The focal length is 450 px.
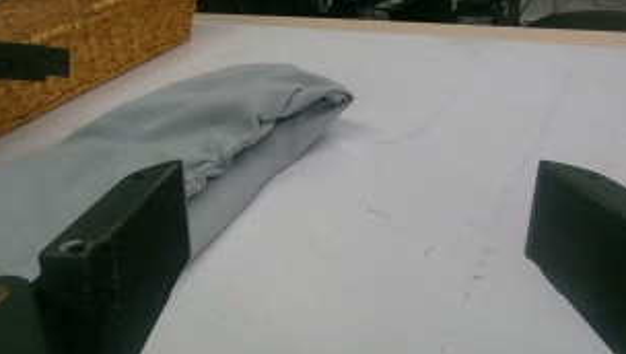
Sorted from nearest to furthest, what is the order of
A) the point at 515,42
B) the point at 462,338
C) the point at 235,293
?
the point at 462,338 < the point at 235,293 < the point at 515,42

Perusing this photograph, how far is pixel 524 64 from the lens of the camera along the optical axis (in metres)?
0.371

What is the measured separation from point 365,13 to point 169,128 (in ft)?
4.909

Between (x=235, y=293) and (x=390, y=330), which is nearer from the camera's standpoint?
(x=390, y=330)

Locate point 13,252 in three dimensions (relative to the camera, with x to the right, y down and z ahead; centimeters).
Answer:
(-17.8, 4.5, 26.8)

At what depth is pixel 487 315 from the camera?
0.192 m

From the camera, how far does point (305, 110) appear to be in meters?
0.336

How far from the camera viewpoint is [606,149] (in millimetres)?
264

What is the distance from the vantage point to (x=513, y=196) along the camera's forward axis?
0.247 m

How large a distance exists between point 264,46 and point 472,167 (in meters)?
0.337

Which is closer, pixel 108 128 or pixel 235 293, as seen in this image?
pixel 235 293

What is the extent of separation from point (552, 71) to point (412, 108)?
4.71 inches

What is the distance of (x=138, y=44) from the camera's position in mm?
538

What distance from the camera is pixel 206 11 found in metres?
1.503

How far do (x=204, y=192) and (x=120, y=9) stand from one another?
0.314 metres

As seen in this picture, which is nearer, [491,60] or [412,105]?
[412,105]

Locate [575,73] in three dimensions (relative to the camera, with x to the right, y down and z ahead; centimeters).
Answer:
(20.6, -8.2, 34.4)

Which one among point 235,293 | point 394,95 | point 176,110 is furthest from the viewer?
point 394,95

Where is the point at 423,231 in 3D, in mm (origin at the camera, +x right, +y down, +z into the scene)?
(59, 29, 238)

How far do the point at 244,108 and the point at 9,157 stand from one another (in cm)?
24.7

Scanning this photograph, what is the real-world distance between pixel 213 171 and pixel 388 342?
16.2 cm

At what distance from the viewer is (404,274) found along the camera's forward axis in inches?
8.59

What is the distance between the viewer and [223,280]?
237mm
